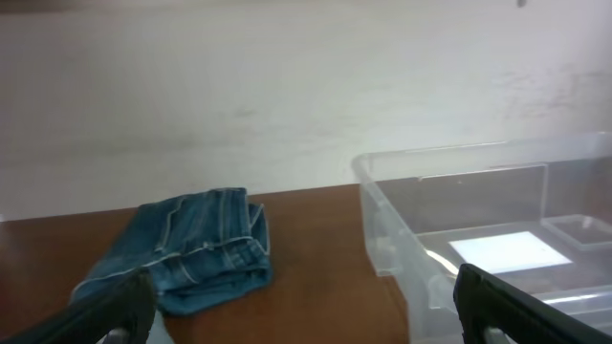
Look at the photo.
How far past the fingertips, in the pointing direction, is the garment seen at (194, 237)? 0.250 meters
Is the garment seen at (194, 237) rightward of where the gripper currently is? no
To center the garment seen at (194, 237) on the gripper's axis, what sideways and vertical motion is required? left 0.143 meters / down 0.178 meters
